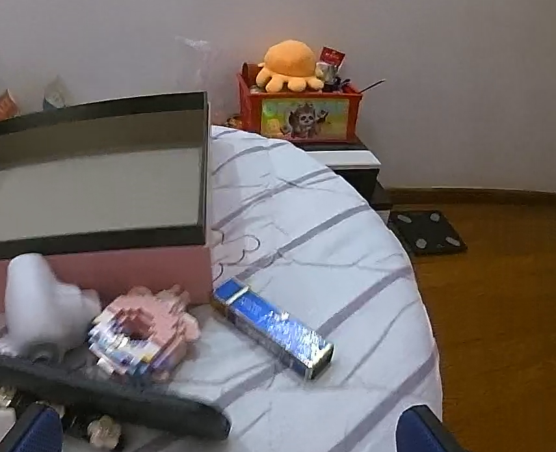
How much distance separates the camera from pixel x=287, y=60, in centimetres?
104.5 centimetres from the camera.

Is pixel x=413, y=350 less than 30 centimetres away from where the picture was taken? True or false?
True

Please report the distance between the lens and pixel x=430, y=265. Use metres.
Depth: 1.394 metres.

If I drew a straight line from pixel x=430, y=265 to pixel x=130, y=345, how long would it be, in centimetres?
It comes to 136.2 centimetres.

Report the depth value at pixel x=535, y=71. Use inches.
Pixel x=535, y=71 sits about 54.9 inches away.

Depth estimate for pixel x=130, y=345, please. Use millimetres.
Pixel x=130, y=345 sits about 191 millimetres away.

